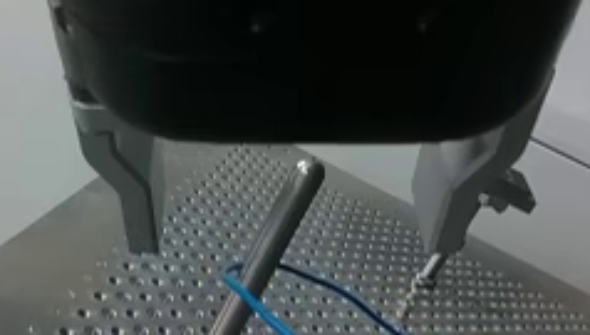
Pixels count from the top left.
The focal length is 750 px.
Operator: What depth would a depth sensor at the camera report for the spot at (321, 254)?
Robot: ~572 mm
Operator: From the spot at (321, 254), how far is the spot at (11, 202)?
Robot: ~978 mm
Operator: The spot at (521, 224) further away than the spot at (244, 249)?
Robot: yes
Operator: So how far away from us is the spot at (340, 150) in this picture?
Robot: ~1224 mm
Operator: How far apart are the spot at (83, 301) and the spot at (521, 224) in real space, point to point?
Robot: ~934 mm
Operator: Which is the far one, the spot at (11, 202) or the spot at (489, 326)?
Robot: the spot at (11, 202)
